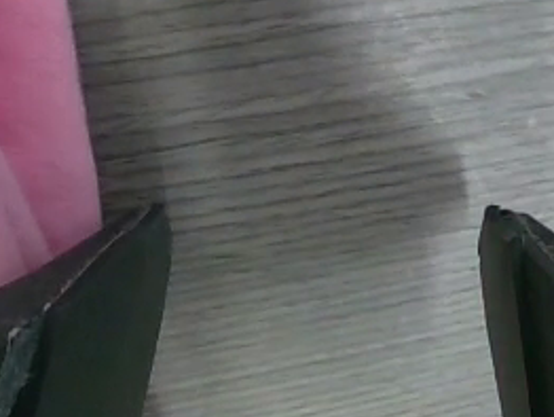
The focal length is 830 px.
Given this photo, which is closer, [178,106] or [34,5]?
[34,5]

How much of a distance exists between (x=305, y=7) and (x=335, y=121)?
0.072 ft

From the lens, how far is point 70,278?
11.2 centimetres

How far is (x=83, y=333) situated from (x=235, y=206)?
51mm

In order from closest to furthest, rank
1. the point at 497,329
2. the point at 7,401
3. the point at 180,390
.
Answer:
the point at 7,401 < the point at 497,329 < the point at 180,390

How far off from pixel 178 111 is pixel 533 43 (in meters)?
0.068

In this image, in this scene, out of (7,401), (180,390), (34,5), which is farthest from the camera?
(180,390)

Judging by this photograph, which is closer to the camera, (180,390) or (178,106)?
(178,106)

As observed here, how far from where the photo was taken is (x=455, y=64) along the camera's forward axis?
152 millimetres

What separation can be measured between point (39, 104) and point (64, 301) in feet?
0.126

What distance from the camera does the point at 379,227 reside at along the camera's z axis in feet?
0.530

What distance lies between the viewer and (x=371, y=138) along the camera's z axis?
15.5cm

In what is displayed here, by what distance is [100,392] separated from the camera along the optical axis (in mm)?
119

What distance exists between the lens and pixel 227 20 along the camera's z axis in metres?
0.144

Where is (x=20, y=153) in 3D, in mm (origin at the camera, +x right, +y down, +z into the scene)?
(-39, -9, 129)

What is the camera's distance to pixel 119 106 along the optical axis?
14.6 cm

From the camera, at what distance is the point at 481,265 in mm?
158

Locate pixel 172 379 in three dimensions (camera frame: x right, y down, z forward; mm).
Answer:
(-20, 33, 167)

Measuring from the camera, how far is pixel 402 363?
0.569 feet

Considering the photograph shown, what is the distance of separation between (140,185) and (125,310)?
1.15 inches

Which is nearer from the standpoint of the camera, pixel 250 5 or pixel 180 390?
pixel 250 5

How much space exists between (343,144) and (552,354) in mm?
60

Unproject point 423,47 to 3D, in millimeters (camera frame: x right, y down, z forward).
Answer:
(27, -30, 150)
